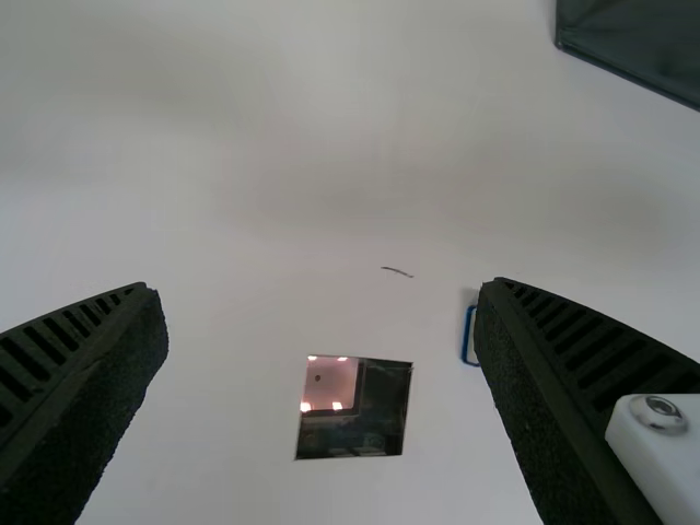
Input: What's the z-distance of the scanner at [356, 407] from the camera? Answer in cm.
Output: It's roughly 25.8 cm from the lens.
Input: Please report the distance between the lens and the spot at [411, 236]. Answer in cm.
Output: The depth is 27.5 cm.
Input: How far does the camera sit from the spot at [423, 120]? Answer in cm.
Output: Around 28.1 cm.
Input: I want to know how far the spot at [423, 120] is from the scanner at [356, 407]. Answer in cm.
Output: Around 18.7 cm, point to point.
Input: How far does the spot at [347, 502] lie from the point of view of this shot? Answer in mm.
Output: Depth: 255 mm.
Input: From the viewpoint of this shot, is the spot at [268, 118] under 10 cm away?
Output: No
